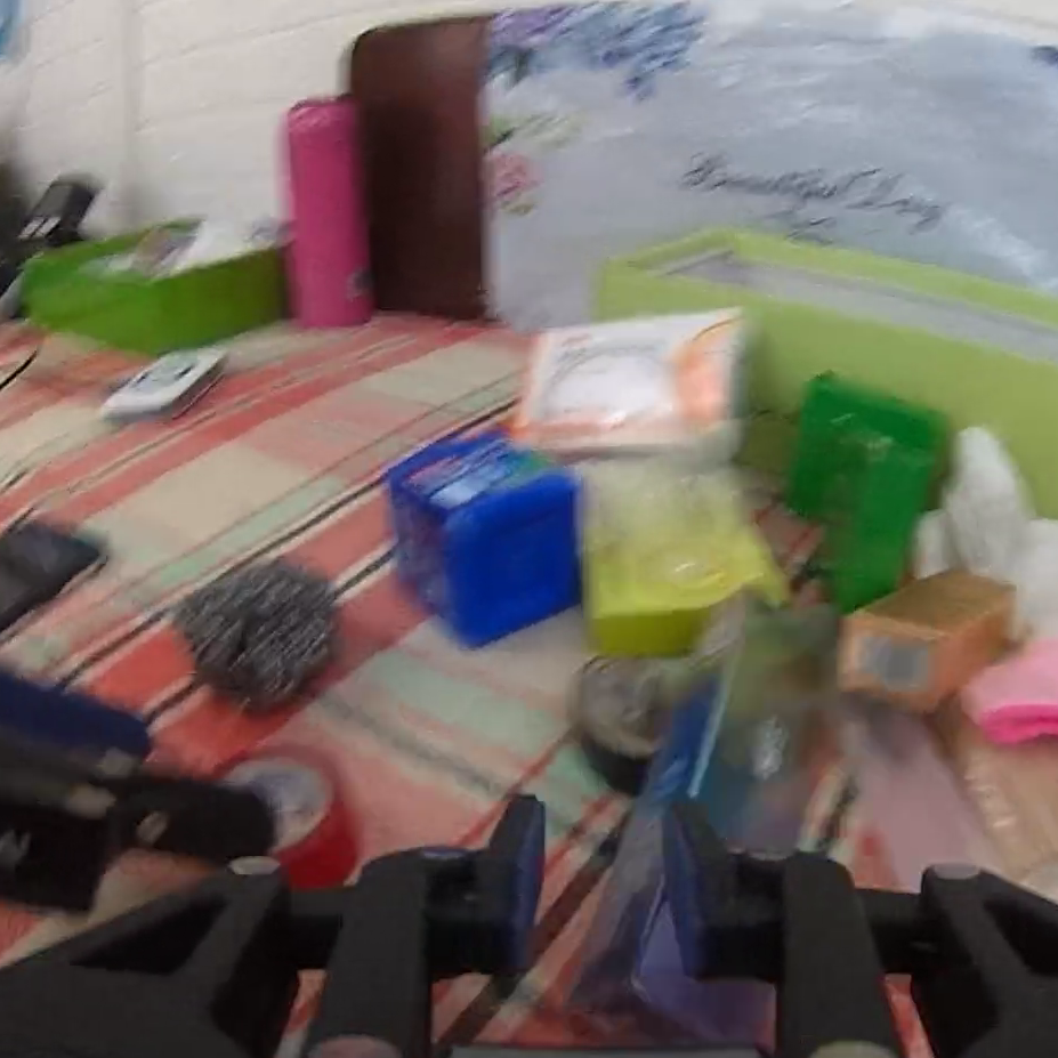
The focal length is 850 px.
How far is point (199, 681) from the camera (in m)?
0.24
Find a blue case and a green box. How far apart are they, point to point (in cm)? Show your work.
Blue case: pixel (482, 516), depth ≈ 27.1 cm
Green box: pixel (976, 352), depth ≈ 31.7 cm
Gap across the image ≈ 20.8 cm
Depth gap = 31.7 - 27.1 = 4.6 cm
Straight-line distance = √(gap across the image² + depth gap²) = √(20.8² + 4.6²) = 21.3 cm
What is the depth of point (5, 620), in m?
0.29
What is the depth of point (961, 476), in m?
0.33
